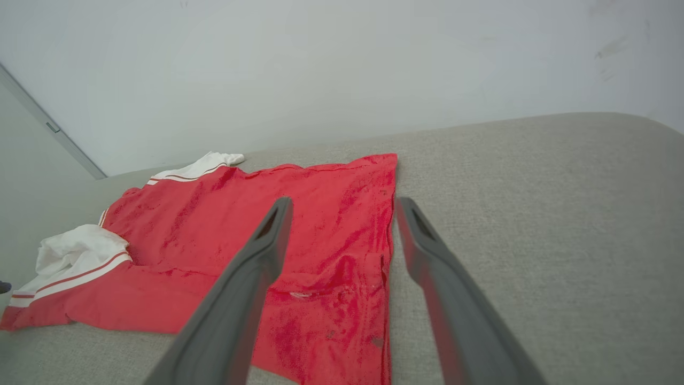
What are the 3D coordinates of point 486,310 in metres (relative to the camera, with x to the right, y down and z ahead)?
(0.035, 0.029, 0.061)

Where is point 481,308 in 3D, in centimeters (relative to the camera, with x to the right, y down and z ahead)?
(3.4, 2.9, 6.2)

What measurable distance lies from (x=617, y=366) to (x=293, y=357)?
7.69 inches

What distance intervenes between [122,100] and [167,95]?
0.514 feet

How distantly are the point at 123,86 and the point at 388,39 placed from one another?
0.672m

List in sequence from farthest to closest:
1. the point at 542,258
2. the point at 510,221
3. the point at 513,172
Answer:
the point at 513,172
the point at 510,221
the point at 542,258

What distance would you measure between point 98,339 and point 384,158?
0.345m

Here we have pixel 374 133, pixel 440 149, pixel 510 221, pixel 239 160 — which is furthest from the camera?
pixel 374 133

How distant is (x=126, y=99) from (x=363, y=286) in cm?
82.6

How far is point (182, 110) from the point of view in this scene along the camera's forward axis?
66.4 cm

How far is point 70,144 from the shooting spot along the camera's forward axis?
83.3cm

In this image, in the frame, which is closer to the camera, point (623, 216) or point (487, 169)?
point (623, 216)

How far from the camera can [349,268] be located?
203mm

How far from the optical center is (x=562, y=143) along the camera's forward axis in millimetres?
297

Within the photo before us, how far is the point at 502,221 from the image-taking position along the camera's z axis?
227mm

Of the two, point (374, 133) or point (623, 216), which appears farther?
point (374, 133)

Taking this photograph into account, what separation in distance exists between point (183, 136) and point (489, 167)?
75.6 cm

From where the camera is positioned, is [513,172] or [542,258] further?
[513,172]

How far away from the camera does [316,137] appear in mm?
644

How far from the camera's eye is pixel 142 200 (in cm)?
38.1

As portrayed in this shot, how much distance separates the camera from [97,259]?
281mm

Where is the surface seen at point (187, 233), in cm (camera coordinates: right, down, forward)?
(-18.4, 5.5, 30.8)

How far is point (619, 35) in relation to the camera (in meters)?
0.413
